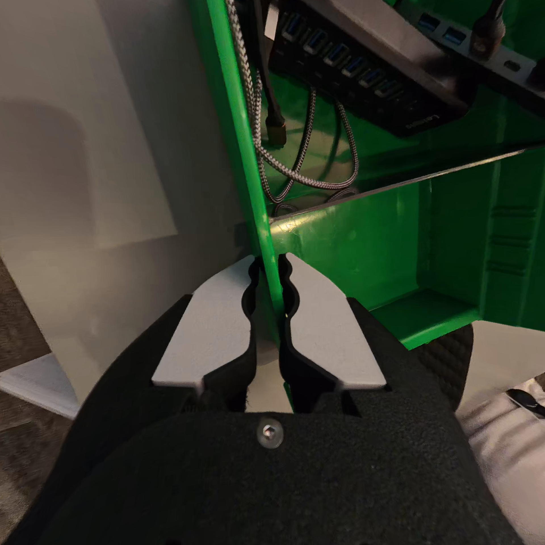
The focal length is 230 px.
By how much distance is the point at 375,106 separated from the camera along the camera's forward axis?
15.7cm

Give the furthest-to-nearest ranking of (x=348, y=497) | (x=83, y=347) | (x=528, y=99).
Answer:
(x=83, y=347) > (x=528, y=99) > (x=348, y=497)

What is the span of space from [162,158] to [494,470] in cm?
54.4

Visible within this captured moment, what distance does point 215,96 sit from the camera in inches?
4.89

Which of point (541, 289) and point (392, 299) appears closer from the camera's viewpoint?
point (541, 289)

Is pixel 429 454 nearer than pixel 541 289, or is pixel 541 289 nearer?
pixel 429 454

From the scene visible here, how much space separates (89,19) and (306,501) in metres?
0.222

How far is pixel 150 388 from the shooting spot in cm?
6.1

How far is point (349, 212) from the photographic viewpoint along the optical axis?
0.198m

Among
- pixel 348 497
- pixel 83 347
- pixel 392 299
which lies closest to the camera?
pixel 348 497

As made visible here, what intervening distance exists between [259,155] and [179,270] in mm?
101

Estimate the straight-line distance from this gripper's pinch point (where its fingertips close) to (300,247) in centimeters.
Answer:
5.5

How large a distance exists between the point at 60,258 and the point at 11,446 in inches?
51.38

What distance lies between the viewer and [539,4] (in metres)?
0.132

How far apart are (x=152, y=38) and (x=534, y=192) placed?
10.52 inches

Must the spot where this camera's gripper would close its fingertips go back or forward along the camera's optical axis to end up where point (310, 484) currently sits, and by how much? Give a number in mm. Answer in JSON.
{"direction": "back", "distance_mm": 102}

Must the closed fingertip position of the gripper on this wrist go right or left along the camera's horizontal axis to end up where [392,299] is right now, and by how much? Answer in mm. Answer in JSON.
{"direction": "right", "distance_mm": 128}

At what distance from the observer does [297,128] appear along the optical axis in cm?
16.4

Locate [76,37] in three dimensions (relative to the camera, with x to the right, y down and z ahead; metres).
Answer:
(-0.107, -0.128, 0.124)

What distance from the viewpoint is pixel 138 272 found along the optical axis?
0.545ft

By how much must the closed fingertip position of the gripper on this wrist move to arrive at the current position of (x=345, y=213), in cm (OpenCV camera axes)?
(6.4, -4.2, 5.3)

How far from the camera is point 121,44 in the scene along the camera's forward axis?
0.130 m

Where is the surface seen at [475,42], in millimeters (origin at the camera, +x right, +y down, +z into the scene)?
(109, -123, 123)

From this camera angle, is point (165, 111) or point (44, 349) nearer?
point (165, 111)

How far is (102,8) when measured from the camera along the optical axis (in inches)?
4.88

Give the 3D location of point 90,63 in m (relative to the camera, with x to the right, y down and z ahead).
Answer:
(-0.102, -0.118, 0.129)

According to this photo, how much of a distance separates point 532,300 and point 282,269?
0.205m
